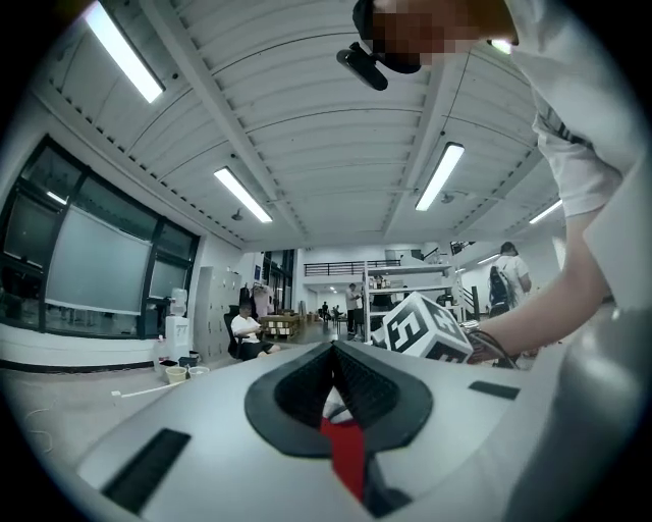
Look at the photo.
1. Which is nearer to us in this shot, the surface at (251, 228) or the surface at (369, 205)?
surface at (369, 205)
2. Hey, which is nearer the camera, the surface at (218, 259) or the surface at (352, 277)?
surface at (218, 259)
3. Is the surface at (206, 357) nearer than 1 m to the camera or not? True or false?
False
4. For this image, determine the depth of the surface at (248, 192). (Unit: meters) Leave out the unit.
1.72
